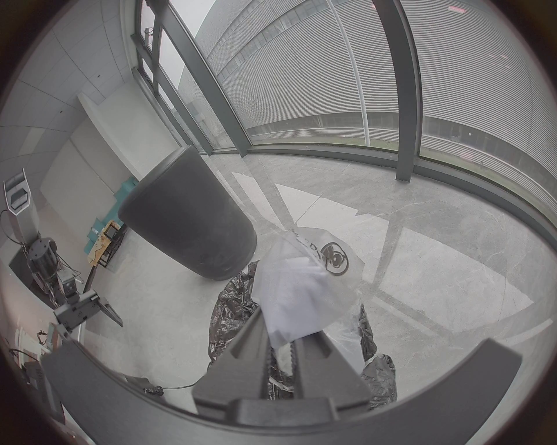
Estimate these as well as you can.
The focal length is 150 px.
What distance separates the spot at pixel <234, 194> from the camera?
1026 millimetres

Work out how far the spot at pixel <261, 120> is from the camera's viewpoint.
1102 millimetres

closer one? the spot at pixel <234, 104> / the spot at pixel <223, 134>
The spot at pixel <234, 104>

